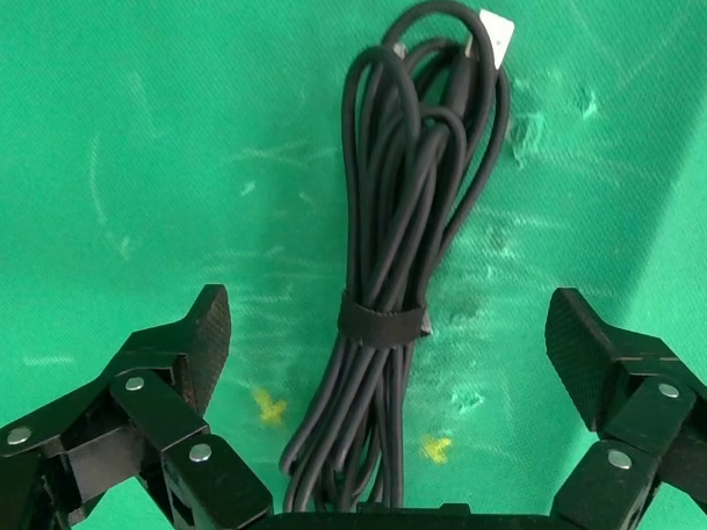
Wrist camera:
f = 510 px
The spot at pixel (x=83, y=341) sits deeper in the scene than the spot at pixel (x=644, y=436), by 104 millimetres.
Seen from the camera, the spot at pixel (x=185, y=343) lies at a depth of 122 millimetres.
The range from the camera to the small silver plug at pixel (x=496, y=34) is 149 millimetres.
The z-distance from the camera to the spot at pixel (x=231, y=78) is 164 millimetres.
